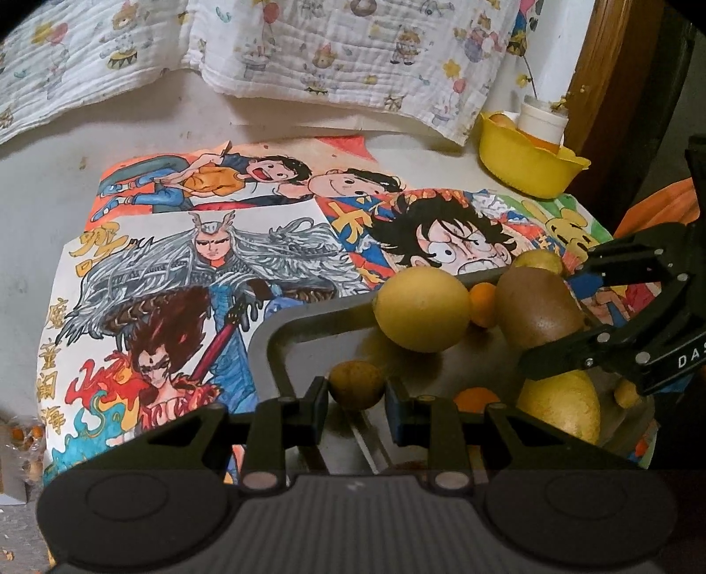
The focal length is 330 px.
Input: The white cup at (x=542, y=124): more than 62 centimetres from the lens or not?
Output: no
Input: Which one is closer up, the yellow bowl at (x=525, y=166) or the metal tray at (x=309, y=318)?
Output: the metal tray
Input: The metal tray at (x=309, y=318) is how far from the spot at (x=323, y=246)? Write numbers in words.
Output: nine centimetres
